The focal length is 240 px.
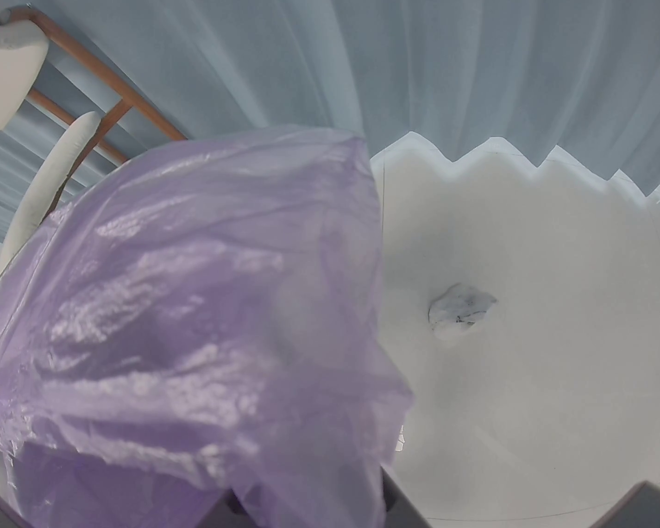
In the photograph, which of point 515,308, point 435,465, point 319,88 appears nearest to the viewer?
point 435,465

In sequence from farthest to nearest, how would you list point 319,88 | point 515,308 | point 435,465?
point 319,88 > point 515,308 > point 435,465

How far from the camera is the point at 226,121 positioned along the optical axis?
0.525 meters

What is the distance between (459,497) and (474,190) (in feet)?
1.930

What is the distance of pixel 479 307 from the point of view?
0.323 m

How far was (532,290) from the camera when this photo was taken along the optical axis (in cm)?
36.2

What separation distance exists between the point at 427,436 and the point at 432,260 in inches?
12.42

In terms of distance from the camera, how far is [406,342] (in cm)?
39.4

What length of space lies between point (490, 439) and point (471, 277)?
0.285 m

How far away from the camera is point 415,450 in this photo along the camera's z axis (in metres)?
0.313

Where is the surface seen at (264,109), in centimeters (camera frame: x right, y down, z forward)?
(-12.3, -30.8, 42.4)

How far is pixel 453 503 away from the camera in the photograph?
25.3 centimetres

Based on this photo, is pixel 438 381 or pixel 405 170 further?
pixel 405 170

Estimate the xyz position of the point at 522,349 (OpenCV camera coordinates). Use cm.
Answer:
(33.7, 13.4, 33.1)

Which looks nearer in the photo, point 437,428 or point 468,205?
point 437,428

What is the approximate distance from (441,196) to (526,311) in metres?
0.284

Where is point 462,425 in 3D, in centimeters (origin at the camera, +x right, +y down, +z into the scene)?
(22.6, 25.7, 31.0)

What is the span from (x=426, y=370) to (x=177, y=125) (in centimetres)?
71.0

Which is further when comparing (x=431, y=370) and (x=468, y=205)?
(x=468, y=205)

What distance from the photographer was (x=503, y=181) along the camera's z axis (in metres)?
0.460

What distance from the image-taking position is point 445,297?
39.2 centimetres

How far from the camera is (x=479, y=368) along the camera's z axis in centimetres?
34.2

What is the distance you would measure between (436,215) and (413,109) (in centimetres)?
25.8
